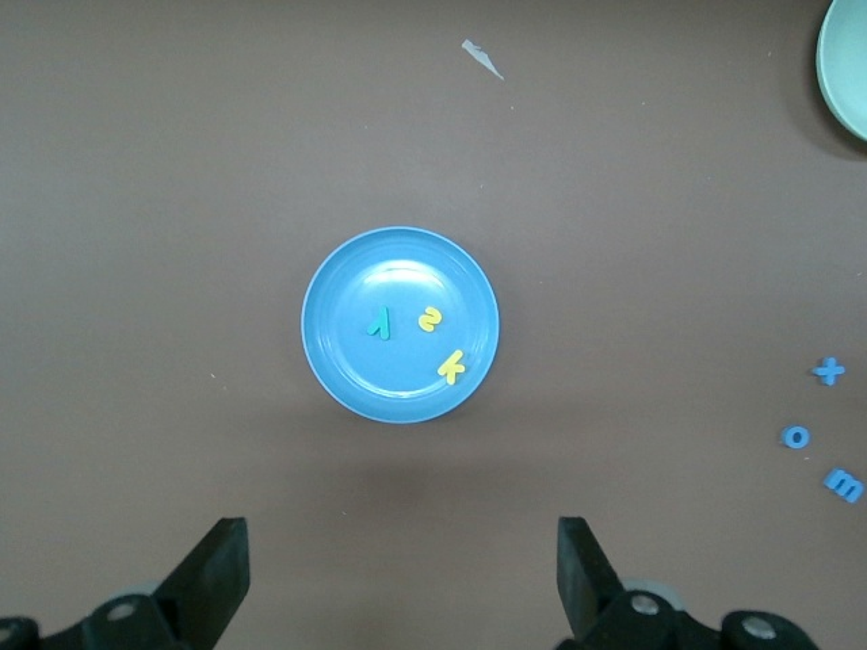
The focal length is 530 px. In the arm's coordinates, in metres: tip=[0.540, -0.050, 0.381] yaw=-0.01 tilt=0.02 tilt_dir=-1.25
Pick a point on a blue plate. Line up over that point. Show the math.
Blue plate: at (340, 366)
Where the gripper would land: (425, 351)
Gap right in the image ≈ -0.089 m
Gap up in the image ≈ -0.013 m
Image right, in the arm's axes = (cos(yaw), sin(yaw)) = (cos(-0.01), sin(-0.01)) = (1.000, -0.010)
Image up, in the arm's axes = (-sin(yaw), cos(yaw)) = (0.010, 1.000)
Move = gap right · image right + gap up · image up = -0.089 · (1.000, -0.010) + (-0.013) · (0.010, 1.000) = (-0.089, -0.012) m
Goal = tip + move = (0.540, -0.050) + (-0.089, -0.012) = (0.451, -0.062) m
Length of the move = √((-0.089)² + (-0.012)²) = 0.090 m
Lined up before the move (within 0.02 m)? 0.090 ≥ 0.02, so no
